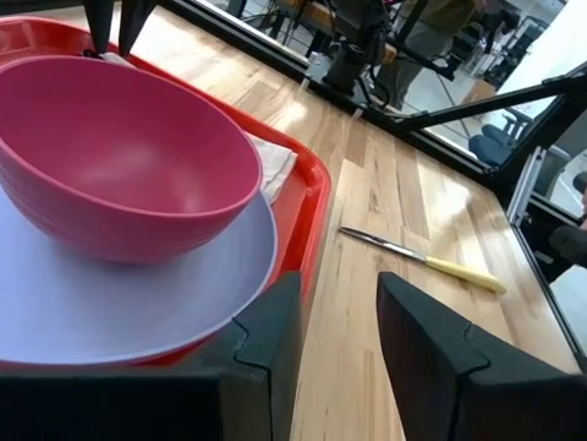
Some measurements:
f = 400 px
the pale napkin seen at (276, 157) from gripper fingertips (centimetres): 36
